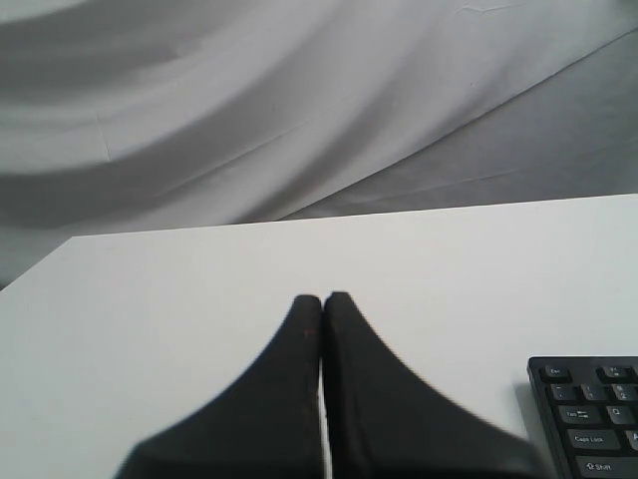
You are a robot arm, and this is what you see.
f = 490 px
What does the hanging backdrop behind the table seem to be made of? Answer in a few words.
Fabric
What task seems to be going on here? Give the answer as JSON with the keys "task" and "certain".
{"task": "unclear; the gripper is over the table and holds no visible object", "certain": false}
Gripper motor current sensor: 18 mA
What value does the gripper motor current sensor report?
The gripper motor current sensor reports 18 mA.
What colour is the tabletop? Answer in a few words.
White
Depth of the spot at pixel (46, 410) from the viewer in centimetres? Round it. Return JSON.
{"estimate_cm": 40}
